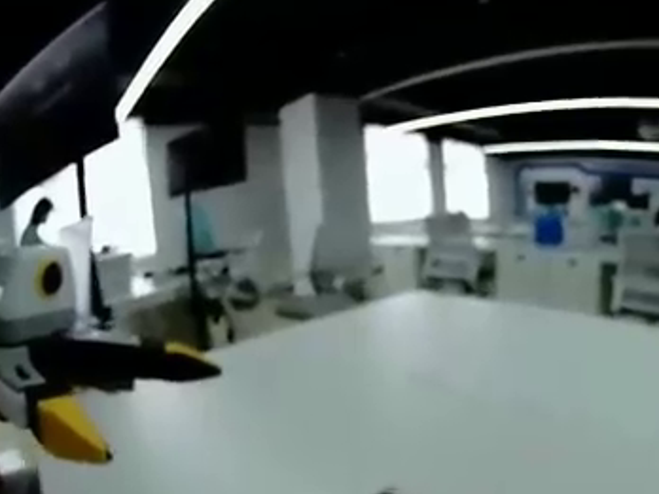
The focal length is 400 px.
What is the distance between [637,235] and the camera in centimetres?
196.8

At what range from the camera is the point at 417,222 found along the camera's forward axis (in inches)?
173.44

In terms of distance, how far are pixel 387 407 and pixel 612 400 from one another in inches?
14.01

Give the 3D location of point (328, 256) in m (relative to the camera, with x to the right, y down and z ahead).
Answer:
(-0.007, 0.066, 2.770)

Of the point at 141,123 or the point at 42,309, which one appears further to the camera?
the point at 141,123

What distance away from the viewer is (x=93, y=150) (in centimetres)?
76.0

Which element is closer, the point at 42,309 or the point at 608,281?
the point at 42,309

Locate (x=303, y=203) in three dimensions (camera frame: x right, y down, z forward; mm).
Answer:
(-266, -458, 4161)

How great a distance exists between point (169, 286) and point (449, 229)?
2230 mm

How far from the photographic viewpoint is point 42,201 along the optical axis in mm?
2324

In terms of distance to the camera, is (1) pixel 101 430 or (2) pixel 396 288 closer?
(1) pixel 101 430

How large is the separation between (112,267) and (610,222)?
4.611 m

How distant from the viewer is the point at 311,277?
8.631 feet

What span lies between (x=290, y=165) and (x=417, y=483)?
412.1 centimetres

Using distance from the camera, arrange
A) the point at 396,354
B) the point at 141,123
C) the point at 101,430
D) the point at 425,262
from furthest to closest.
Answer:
the point at 141,123 → the point at 425,262 → the point at 396,354 → the point at 101,430

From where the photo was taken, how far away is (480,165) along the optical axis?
5051mm

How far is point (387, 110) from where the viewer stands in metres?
4.730

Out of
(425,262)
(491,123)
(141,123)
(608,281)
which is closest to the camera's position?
(608,281)

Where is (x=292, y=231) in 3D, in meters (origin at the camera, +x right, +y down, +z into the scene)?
(-0.395, -0.168, 4.306)

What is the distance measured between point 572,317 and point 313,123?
3.530m

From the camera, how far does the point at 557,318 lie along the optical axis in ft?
2.941

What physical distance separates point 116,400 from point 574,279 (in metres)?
2.629

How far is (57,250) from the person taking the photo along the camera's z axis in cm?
24.2
